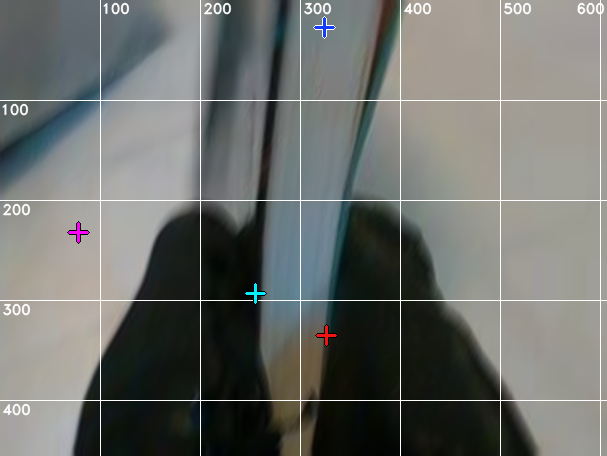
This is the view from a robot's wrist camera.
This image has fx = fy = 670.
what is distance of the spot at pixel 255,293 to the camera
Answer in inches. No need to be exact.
3

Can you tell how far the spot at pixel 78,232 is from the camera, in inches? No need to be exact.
12

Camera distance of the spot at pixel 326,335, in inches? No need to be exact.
3

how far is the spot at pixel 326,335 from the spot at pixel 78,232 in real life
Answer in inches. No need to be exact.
10

